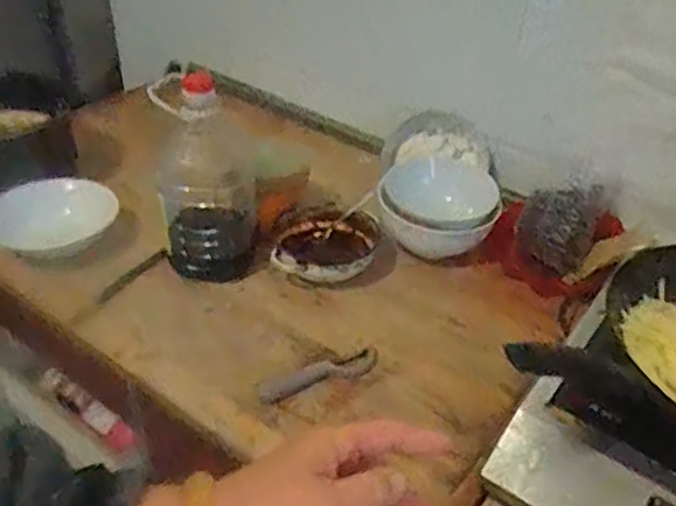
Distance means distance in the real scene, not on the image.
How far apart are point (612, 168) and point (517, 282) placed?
22.4 cm

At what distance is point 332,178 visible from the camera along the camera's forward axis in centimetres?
128.0

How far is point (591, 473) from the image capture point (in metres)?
0.664

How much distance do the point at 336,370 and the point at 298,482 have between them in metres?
0.478

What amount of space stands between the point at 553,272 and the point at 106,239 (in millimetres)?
671

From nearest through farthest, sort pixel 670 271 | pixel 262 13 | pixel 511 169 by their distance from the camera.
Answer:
pixel 670 271
pixel 262 13
pixel 511 169

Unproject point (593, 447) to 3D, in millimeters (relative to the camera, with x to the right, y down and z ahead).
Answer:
(255, 194, 679)

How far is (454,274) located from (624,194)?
0.284 meters

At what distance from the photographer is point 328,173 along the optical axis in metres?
1.264

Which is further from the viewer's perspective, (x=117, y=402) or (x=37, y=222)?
(x=37, y=222)

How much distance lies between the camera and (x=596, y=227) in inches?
39.61

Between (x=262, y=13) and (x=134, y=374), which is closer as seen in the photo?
(x=134, y=374)

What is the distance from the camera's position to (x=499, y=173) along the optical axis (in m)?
1.129

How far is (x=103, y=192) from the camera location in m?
1.082

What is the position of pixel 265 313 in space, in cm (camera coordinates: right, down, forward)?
(-9.6, 8.0, 91.2)

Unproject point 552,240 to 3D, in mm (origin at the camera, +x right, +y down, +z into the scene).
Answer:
(319, -18, 1012)

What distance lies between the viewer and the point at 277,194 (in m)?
1.028

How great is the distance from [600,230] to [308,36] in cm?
53.5

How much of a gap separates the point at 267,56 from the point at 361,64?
0.157 m

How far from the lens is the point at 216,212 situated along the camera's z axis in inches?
36.62

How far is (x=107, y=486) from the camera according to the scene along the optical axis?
366 millimetres

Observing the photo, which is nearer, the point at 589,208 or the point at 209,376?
the point at 209,376

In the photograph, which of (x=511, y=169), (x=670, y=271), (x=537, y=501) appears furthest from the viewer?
(x=511, y=169)
